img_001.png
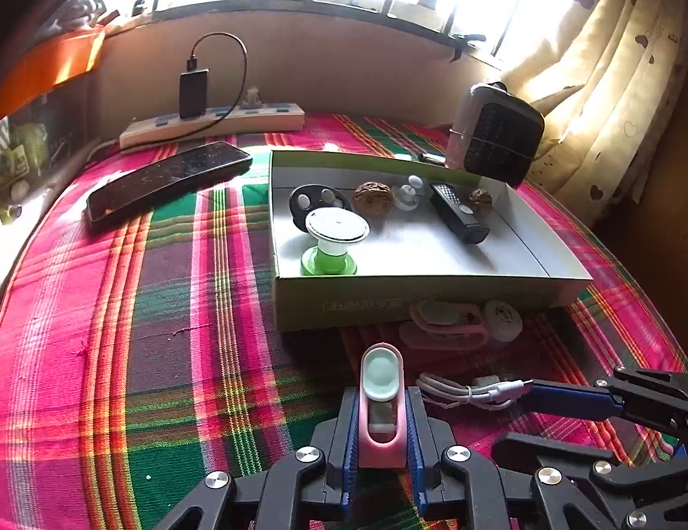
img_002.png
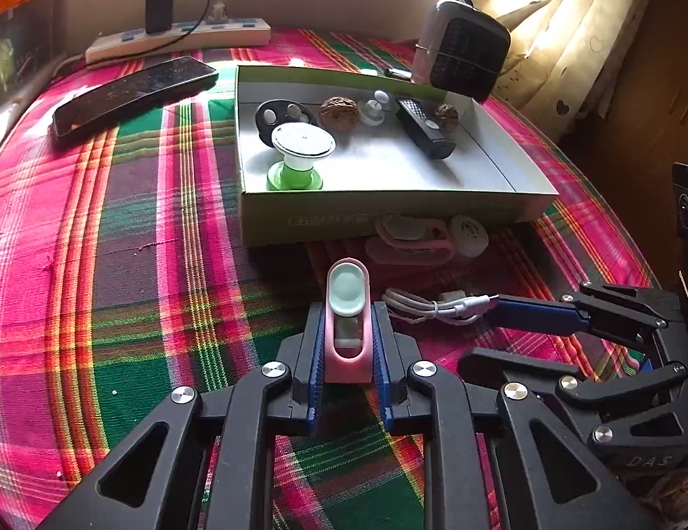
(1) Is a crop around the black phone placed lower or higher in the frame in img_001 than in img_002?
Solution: lower
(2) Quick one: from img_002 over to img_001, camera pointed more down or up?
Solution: up
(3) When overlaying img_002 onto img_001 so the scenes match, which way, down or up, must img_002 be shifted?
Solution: down
